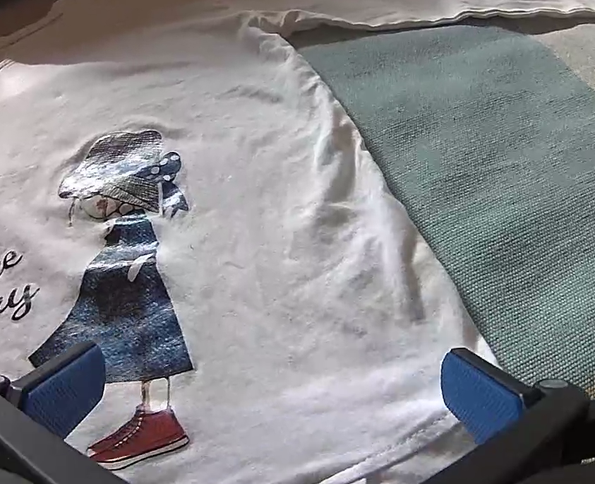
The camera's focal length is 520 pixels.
> quick q: the spot at pixel column 34, row 146 farther from cam than the spot at pixel column 384, row 341?
Yes.
> depth of the spot at pixel column 126, row 398
18.5 centimeters.
> Out of the spot at pixel column 87, row 441 and the spot at pixel column 298, row 251, which is closer in?
The spot at pixel column 87, row 441.
> From the camera, how far is the spot at pixel column 387, row 329?
18.3 centimeters.
> How far does the spot at pixel column 332, row 387 lie from the point of view of this shot?
17.5 centimeters.
> how far is it the spot at pixel column 332, row 387 to the spot at pixel column 387, row 329
2.8 centimeters.
